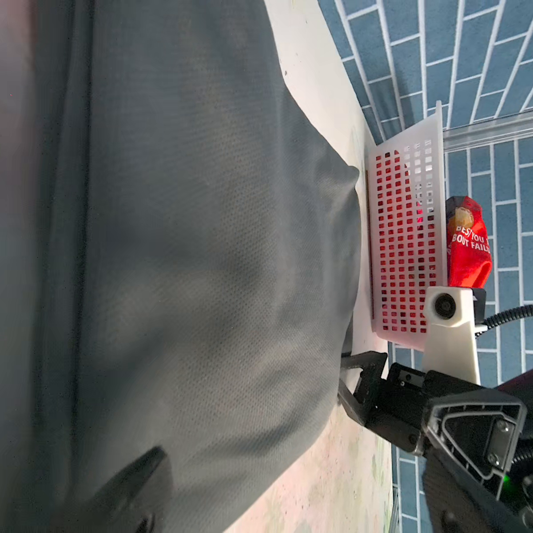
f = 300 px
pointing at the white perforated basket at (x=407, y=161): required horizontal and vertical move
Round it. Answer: Right by 17 centimeters, up by 5 centimeters
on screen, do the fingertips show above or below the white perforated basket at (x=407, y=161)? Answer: Below
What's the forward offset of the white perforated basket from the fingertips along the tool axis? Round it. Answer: ~41 centimeters
